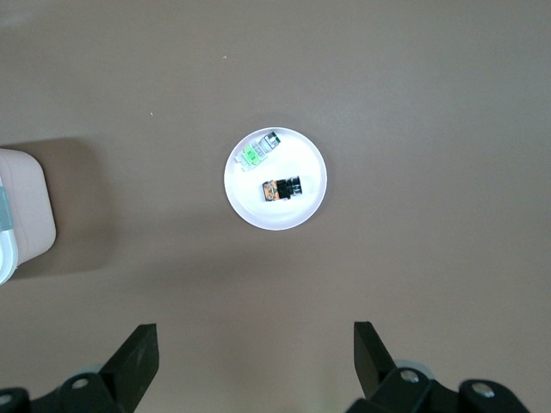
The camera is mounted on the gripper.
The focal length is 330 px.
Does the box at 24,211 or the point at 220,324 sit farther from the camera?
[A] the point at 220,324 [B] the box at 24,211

[A]

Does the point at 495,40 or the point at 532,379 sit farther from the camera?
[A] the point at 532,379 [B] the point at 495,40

[A]

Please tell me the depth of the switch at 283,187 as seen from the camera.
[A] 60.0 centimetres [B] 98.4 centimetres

[A]

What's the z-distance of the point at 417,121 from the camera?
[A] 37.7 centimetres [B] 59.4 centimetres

[B]

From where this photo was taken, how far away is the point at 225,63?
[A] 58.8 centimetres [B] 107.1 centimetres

[A]

